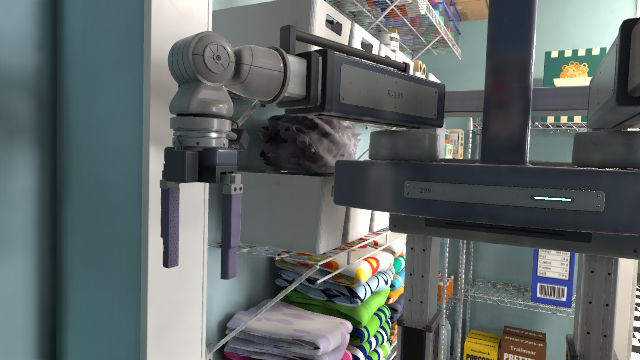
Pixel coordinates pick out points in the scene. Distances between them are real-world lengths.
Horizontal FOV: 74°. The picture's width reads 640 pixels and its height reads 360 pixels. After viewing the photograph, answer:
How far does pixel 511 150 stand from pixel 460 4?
139.2 cm

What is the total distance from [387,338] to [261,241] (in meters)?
0.570

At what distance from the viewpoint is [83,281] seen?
68.7 centimetres

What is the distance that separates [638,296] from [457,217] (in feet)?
15.715

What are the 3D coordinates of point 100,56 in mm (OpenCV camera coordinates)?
(-336, -189, 652)

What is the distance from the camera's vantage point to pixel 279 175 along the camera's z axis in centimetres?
98.5

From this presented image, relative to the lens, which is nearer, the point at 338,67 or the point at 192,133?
the point at 192,133

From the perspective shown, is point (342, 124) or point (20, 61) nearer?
point (20, 61)

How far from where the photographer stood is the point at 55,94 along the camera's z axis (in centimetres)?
70.2

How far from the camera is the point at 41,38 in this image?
2.225ft

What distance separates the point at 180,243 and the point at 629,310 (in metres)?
2.359

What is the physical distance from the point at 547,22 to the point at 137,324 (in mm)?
2440

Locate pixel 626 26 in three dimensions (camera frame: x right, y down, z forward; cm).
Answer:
(31.1, -15.6, 43.2)

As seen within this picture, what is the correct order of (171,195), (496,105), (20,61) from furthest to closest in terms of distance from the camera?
(496,105), (20,61), (171,195)

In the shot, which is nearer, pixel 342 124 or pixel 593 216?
pixel 593 216

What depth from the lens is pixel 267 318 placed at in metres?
1.094

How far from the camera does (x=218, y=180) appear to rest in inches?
18.73

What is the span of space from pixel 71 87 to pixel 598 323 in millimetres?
1034

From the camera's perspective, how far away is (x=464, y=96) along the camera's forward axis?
91.1cm

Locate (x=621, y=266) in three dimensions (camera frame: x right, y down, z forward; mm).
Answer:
(1514, 434, 2140)

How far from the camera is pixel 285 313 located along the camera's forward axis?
1142 millimetres

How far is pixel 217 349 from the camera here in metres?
1.107

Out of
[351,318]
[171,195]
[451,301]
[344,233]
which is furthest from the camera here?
[451,301]
